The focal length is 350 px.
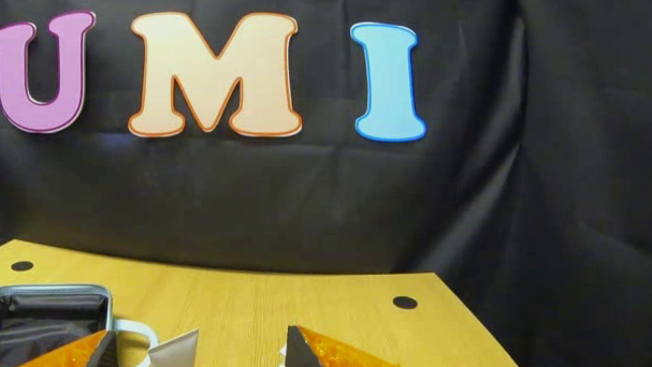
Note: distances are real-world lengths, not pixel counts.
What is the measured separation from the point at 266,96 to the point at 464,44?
0.563m

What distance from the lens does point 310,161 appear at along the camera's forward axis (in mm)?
750

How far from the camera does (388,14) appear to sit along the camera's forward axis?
0.753 meters

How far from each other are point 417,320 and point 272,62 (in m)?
0.679

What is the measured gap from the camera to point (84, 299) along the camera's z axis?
17.34 inches

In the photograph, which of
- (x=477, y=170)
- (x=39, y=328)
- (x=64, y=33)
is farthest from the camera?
(x=477, y=170)

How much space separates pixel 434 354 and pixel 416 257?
358mm

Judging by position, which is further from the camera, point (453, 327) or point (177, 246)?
point (177, 246)

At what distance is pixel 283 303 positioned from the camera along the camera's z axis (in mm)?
663

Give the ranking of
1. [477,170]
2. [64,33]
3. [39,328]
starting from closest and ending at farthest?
[39,328]
[64,33]
[477,170]

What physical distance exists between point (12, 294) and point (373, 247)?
30.74 inches

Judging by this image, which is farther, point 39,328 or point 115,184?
point 115,184

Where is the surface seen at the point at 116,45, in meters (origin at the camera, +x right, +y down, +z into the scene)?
(-0.437, -0.363, 0.605)

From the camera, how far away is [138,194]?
68.4cm

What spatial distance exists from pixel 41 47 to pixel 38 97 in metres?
0.144

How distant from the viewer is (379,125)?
30.37 inches

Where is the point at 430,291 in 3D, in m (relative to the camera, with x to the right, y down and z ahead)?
(0.271, 0.281, 0.773)

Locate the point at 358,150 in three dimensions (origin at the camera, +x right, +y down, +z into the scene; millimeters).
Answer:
(75, -81, 769)

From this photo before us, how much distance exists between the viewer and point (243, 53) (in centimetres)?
68.4

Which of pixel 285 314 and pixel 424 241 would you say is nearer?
pixel 285 314

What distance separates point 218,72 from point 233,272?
1.701 ft

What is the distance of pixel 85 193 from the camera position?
652 millimetres

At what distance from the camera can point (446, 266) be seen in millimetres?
892
